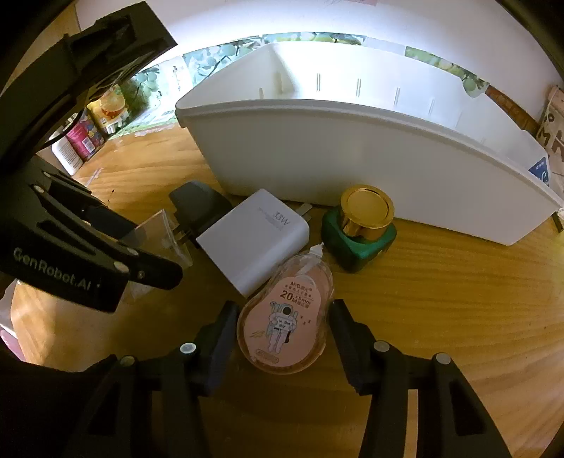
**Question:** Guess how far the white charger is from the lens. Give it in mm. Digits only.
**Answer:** 126

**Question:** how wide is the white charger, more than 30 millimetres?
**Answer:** yes

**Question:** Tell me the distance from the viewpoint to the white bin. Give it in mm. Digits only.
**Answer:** 92

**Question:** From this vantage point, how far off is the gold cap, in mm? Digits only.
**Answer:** 109

